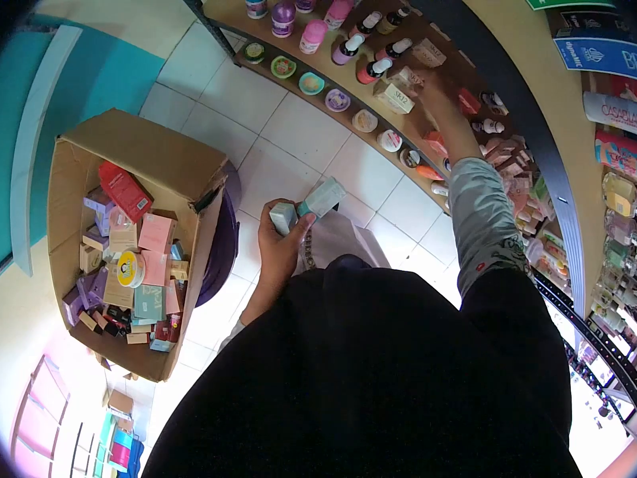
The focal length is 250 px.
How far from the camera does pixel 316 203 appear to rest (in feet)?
1.14

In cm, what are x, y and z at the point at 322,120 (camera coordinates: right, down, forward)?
(1.3, -45.8, 87.0)

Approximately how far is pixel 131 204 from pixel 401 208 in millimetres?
1035

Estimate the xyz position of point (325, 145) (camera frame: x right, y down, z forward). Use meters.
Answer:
(0.027, -0.368, 0.919)

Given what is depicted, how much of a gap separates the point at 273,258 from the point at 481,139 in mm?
522

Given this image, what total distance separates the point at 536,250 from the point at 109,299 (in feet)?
4.02

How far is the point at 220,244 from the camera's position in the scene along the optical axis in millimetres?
558

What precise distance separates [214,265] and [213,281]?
0.05 meters

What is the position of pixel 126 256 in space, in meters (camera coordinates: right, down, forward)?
(-0.447, 0.036, 0.440)

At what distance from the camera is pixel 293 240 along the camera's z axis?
1.125 feet

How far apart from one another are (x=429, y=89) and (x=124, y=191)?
0.62 m

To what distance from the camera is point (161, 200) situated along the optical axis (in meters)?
0.48

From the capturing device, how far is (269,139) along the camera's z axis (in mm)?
885

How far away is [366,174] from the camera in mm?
1009

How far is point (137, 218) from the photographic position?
433 millimetres

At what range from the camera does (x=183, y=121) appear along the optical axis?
773 millimetres

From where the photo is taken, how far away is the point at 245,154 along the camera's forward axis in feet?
2.93
